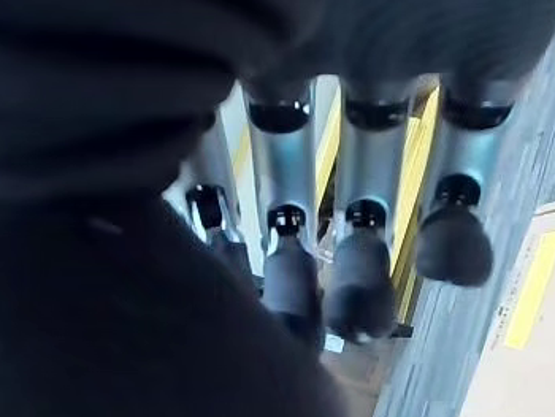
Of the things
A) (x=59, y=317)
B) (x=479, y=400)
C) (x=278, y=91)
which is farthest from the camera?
(x=479, y=400)

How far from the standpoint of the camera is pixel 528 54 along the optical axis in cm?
9.1

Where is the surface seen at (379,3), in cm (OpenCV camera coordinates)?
(1.5, -2.9, 8.0)

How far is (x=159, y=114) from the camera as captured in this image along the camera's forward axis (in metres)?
0.07

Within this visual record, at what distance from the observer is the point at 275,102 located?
116mm

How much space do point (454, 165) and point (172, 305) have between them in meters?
0.08

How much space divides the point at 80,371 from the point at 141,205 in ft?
0.08

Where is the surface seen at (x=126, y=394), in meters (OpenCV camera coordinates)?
(-0.017, 0.020, 0.054)

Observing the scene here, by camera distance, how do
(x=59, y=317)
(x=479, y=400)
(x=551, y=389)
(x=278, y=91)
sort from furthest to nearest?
(x=479, y=400) → (x=551, y=389) → (x=278, y=91) → (x=59, y=317)

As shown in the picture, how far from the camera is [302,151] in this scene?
128 mm

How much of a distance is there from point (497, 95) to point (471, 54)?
13mm

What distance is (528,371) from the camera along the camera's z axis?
399 millimetres

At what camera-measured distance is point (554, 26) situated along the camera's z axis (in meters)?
0.09

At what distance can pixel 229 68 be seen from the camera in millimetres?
74

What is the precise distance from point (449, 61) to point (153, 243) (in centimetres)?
5.9

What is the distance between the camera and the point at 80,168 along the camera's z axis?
6.4 centimetres

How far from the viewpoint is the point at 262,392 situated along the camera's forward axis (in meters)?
0.06

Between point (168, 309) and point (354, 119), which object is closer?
point (168, 309)

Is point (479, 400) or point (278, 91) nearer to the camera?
point (278, 91)

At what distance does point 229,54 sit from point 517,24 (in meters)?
0.05

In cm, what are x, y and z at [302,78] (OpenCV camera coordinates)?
(0.5, -2.4, 10.3)

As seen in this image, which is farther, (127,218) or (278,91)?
(278,91)
